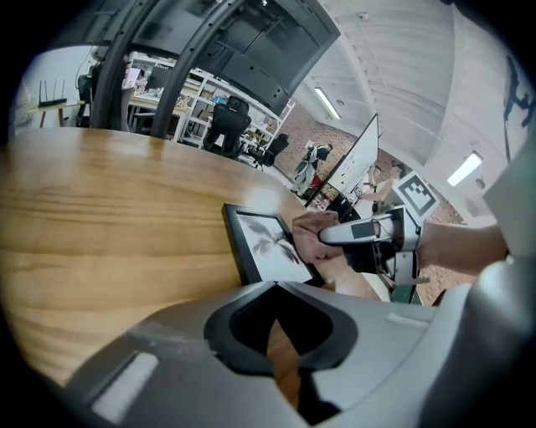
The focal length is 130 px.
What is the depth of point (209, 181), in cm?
23.3
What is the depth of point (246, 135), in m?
2.70
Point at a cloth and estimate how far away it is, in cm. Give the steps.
Position in the image: (311, 238)
Edges: (313, 210), (320, 261)
Size in pixels = √((320 - 313)² + (261 - 210)²) = 51 px
Physical size ≈ 7.9 cm
Depth = focal length × physical size / size in pixels = 130 × 7.9 / 51 = 20.1 cm
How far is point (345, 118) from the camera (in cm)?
265.4
